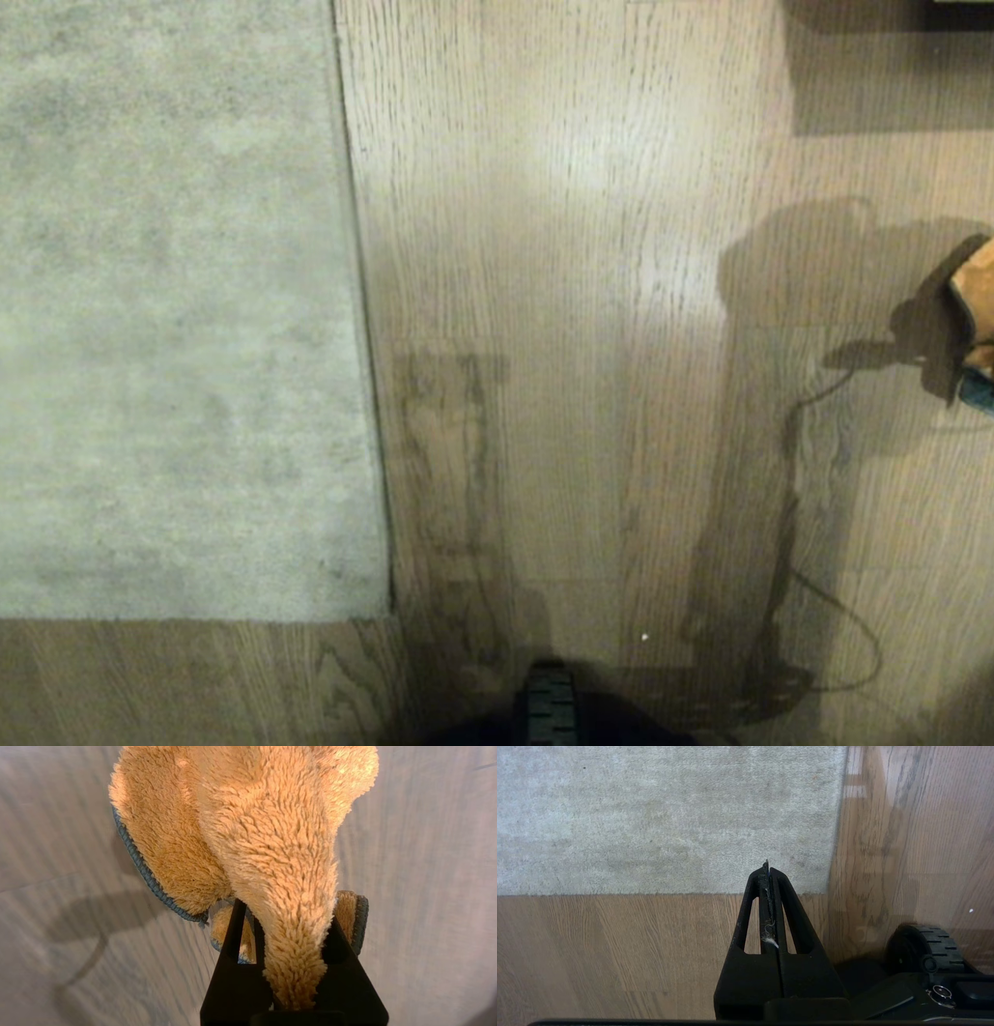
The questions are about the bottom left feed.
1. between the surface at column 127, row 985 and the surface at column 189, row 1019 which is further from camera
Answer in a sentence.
The surface at column 189, row 1019 is deeper.
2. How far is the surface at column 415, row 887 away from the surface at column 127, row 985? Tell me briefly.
Estimated: 246 millimeters.
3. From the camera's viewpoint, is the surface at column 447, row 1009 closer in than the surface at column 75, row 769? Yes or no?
no
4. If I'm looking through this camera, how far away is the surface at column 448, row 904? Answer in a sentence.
Its depth is about 245 millimeters.
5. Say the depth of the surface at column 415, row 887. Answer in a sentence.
Its depth is about 226 millimeters.
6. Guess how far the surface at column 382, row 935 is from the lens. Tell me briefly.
Close to 246 millimeters.
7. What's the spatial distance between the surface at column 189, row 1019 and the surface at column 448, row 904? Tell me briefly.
Around 257 millimeters, point to point.
